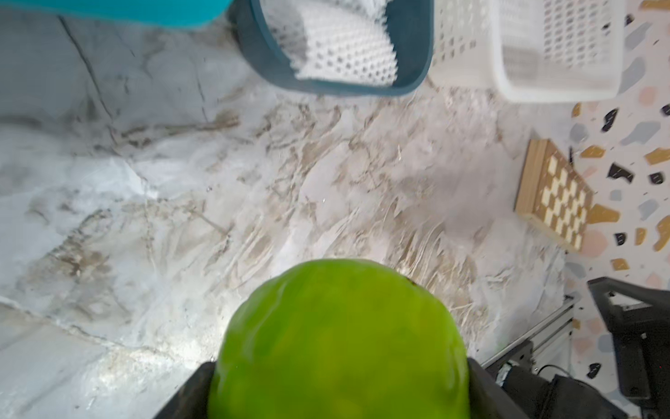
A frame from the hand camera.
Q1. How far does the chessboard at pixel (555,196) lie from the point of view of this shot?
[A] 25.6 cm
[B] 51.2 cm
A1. [B] 51.2 cm

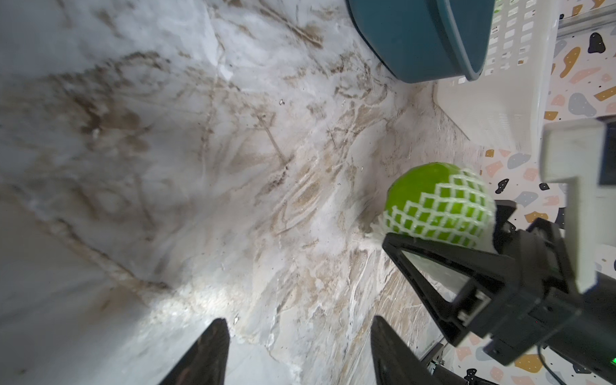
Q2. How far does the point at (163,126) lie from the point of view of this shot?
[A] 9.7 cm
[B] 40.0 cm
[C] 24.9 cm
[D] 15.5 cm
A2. [A] 9.7 cm

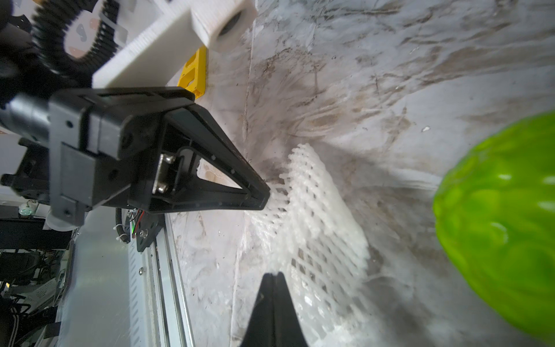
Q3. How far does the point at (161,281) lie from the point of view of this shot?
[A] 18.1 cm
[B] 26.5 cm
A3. [B] 26.5 cm

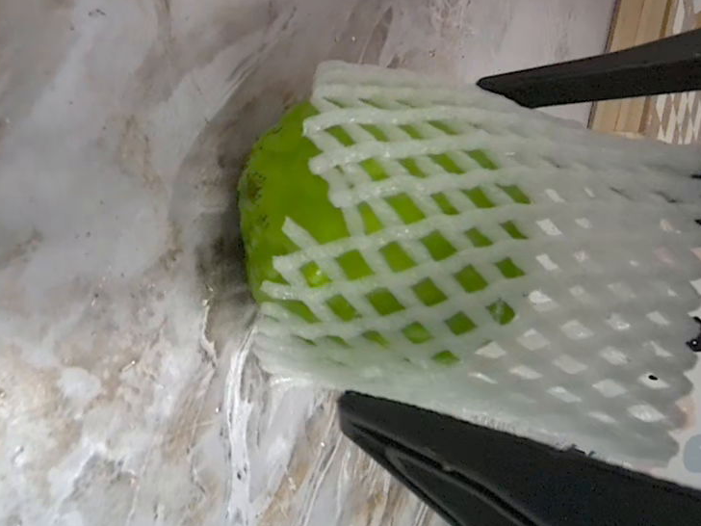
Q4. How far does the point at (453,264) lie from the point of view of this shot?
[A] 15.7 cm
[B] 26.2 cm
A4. [A] 15.7 cm

